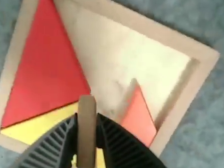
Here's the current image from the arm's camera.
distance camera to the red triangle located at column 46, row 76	0.144 m
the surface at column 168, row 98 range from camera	0.155 m
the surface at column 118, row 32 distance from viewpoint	0.141 m
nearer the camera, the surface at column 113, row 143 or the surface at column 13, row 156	The surface at column 113, row 143
